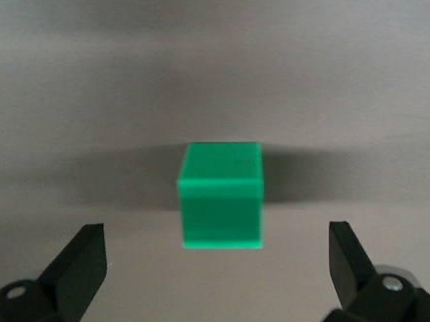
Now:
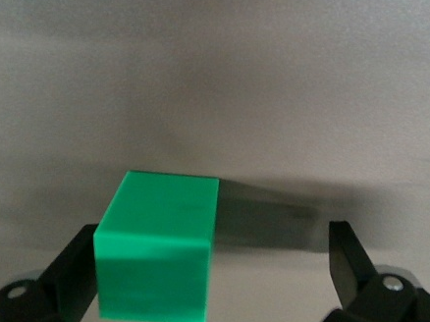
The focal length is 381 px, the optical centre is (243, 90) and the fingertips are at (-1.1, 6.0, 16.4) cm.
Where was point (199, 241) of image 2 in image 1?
[254, 180]
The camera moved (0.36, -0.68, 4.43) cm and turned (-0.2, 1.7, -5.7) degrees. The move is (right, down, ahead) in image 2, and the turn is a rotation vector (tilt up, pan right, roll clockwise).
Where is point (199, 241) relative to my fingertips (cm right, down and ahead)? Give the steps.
In image 1: (254, 180)
Lens distortion: small
With the camera's turn undone = (254, 180) rotated by (0.2, -1.7, 5.7) degrees = (234, 179)
Parallax in y = 179 - 241 = -62 px
Pixels from centre = 179 - 90 = 89 px
Depth = (focal length * move down - pixels from centre * move ahead) / parallax = (381 * (-0.68) - 89 * 4.43) / (-62) = (-259.08 - 394.27) / (-62) = -653.35 / (-62) = 10.5 cm
Right of the camera = (x - centre x) * depth / focal length = (199 - 243) * 10.5 / 381 = -1.2 cm
Down from the camera = (y - centre y) * depth / focal length = (241 - 90) * 10.5 / 381 = 4.2 cm
From the fingertips = (right, down, depth) - fingertips = (-1.2, 4.2, 10.5) - (-1.1, 6.0, 16.4) = (-0.1, -1.8, -5.9) cm
Would closing now pinch that exact spot? no
